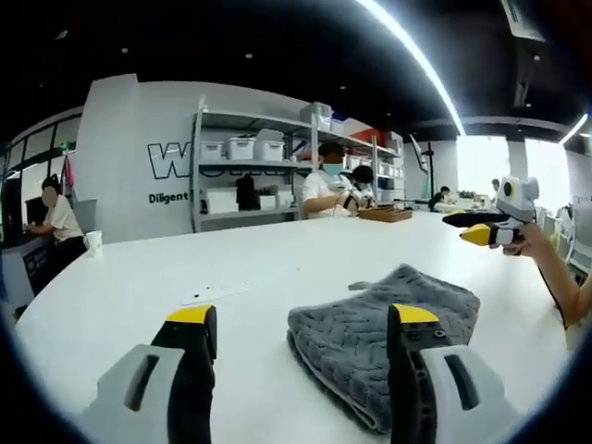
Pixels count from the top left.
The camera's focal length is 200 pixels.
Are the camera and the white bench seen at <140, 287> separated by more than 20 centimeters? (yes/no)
yes

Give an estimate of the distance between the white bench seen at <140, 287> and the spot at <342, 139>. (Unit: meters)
3.274 meters

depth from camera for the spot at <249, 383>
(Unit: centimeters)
13.8 centimeters

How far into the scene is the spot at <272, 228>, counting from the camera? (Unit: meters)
0.905 meters

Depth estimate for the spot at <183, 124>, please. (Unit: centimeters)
198.7 centimeters

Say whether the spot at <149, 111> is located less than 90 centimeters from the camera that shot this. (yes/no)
no

